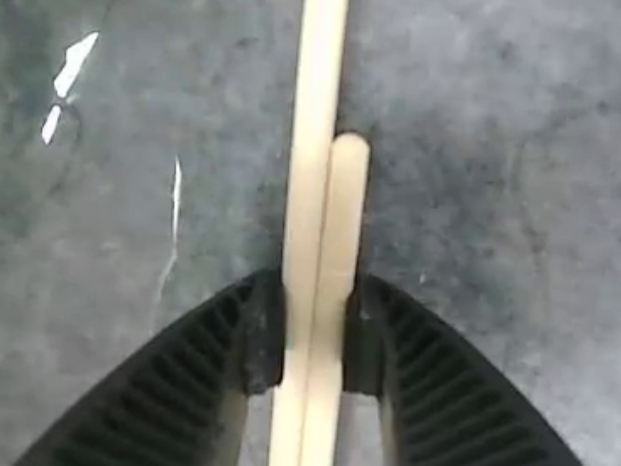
From where the camera is, is the spot at pixel (192, 266) the more distant one compared to the spot at pixel (518, 439)? Answer in JSON.
Answer: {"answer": true}
dist the spot at pixel (518, 439) to the spot at pixel (317, 266)? Answer in millimetres. Answer in JSON.
Answer: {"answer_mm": 37}
Camera distance of the spot at pixel (317, 266)? Answer in millimetres. Answer in JSON.
Answer: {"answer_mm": 113}
In this picture, how far from the camera is the spot at pixel (362, 461)? Answer in millimetres. Answer in JSON.
Answer: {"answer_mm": 131}
how far away is the spot at pixel (166, 385) from the camera in this shot
Answer in millimetres. Answer in JSON.
Answer: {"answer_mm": 100}
camera to the spot at pixel (173, 402) distance pls
Answer in millimetres. Answer in JSON.
Answer: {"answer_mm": 98}
What's the z-distance of the spot at pixel (442, 168) from the camera? Answer in millimetres. Answer in JSON.
Answer: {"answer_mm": 107}
